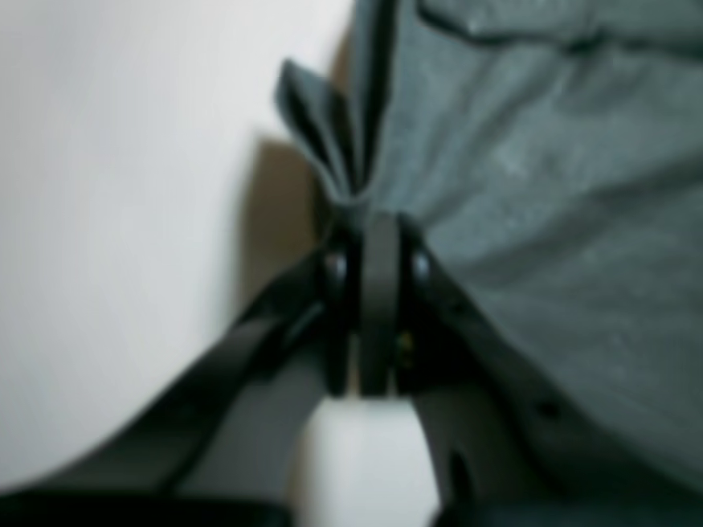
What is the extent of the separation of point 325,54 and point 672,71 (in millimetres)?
154

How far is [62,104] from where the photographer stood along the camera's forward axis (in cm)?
17.3

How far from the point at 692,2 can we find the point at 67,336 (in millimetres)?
296

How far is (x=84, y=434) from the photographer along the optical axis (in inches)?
6.17

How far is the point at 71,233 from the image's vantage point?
0.543ft

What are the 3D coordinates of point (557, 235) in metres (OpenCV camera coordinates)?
(0.084, -0.011, 0.176)

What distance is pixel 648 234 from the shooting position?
17.8cm

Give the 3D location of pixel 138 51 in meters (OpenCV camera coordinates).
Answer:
(-0.085, -0.085, 0.178)

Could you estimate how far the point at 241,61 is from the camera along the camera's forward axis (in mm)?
179

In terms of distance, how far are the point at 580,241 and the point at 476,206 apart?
46mm

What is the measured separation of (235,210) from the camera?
16.9 cm

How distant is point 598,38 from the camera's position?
0.626ft

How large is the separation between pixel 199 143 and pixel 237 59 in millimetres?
39

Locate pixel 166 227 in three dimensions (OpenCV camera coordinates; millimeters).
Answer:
(-69, -13, 167)

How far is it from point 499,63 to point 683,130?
8.5 cm

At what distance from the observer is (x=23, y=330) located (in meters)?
0.161

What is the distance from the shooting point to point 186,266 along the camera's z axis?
0.165 m

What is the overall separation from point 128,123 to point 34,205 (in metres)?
0.047
